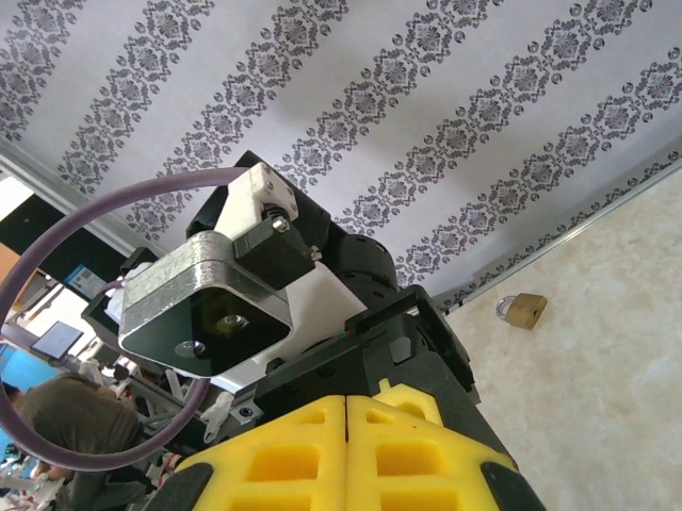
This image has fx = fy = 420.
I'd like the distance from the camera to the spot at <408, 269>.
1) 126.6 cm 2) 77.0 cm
2) 77.0 cm
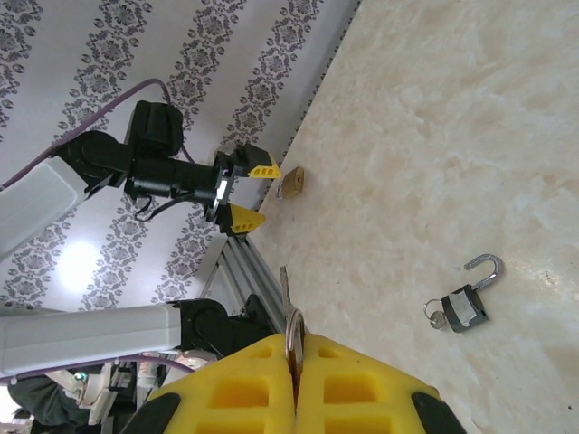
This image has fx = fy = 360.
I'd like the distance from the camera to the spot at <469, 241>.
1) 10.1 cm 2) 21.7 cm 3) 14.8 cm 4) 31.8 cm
4) 31.8 cm
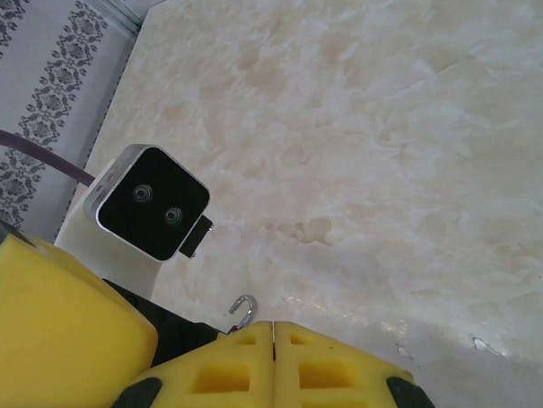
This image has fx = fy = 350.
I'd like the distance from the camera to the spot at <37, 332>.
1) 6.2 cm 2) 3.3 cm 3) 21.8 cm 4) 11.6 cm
1) 6.2 cm
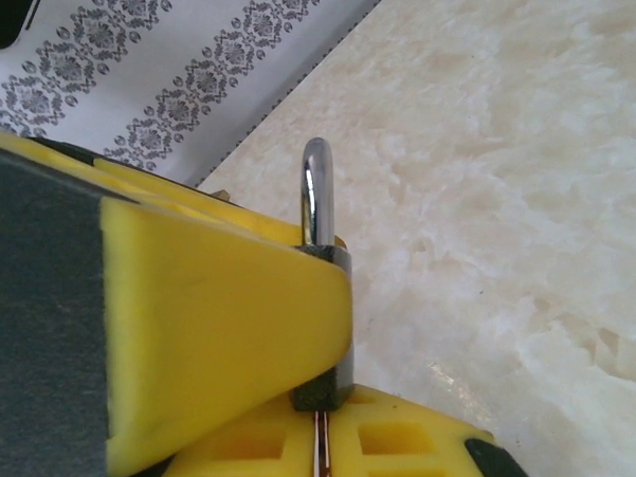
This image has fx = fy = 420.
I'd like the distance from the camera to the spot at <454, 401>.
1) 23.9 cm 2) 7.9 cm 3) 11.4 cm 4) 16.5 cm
1) 23.9 cm
